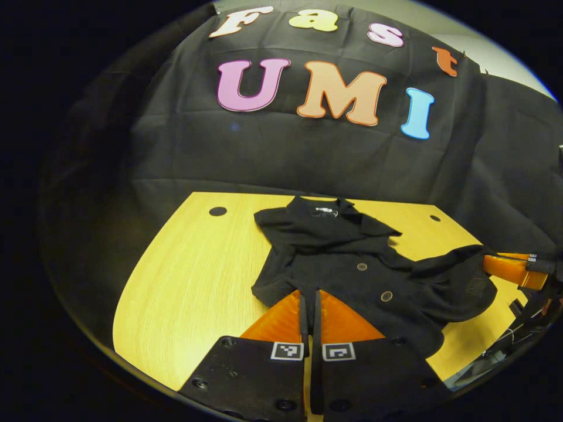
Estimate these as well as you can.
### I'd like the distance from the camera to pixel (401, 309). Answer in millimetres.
Approximately 194 millimetres.

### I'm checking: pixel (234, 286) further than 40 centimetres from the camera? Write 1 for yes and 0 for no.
0

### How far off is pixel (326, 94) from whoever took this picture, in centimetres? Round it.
Approximately 56 centimetres.

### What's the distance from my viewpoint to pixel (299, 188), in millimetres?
Approximately 764 millimetres.

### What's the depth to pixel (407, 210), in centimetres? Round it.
Approximately 62 centimetres.

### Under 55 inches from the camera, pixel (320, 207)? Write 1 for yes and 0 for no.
1

